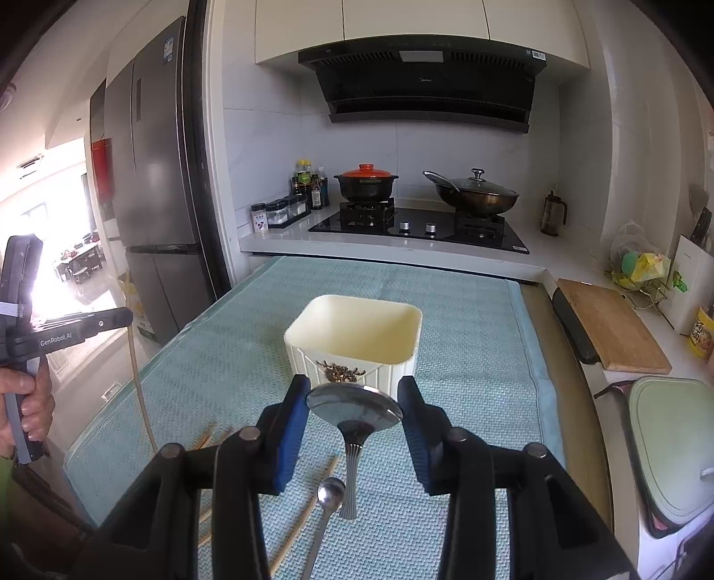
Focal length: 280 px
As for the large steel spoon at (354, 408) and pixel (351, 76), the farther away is pixel (351, 76).
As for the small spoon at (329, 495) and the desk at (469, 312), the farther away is the desk.
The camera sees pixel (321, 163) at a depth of 124.2 centimeters.
